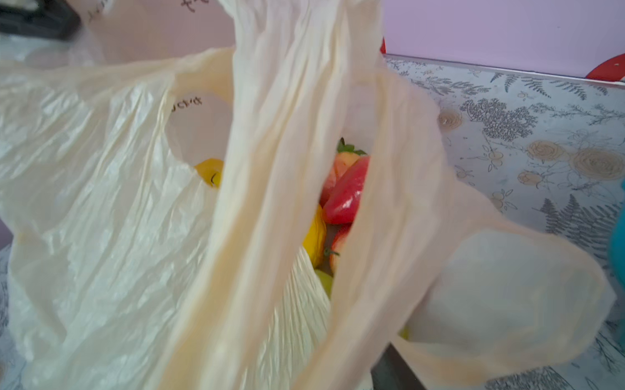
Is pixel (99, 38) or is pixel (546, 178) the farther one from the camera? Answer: Pixel (546, 178).
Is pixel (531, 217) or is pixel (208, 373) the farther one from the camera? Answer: Pixel (531, 217).
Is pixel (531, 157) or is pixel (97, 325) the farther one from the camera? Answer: Pixel (531, 157).
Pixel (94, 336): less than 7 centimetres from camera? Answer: No.
